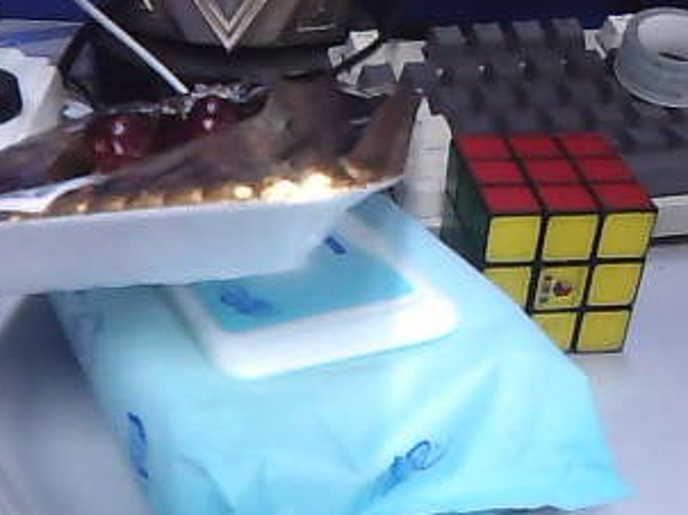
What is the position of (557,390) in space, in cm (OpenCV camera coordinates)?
(5.4, 3.4, 26.1)

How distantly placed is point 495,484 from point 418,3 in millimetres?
410

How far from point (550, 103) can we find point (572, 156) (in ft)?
0.260

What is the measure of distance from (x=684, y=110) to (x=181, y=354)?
0.258m

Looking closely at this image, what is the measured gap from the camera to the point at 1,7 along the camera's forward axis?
0.623m

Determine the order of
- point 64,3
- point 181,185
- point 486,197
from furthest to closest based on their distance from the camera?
point 64,3 > point 486,197 > point 181,185

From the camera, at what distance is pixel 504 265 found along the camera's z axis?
335 millimetres

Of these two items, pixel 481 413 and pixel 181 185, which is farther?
pixel 481 413

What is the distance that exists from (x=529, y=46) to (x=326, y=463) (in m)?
0.281

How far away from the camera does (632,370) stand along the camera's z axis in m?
0.344

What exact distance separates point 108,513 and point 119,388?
3.8cm

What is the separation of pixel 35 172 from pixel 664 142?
0.247 meters

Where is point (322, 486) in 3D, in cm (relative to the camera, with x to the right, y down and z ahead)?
(-0.5, 5.3, 23.4)

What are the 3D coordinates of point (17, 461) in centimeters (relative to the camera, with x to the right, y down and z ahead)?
(-9.6, 6.0, 29.9)

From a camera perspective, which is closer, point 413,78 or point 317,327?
point 317,327

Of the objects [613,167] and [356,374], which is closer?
[356,374]

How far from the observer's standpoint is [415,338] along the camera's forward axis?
27.2cm

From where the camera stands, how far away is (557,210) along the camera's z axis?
327mm

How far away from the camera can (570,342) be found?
35.1cm

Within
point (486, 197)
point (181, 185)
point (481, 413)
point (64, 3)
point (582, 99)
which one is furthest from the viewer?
point (64, 3)

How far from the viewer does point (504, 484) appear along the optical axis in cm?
25.1

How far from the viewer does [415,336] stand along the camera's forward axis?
10.75 inches

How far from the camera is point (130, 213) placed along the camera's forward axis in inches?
8.33
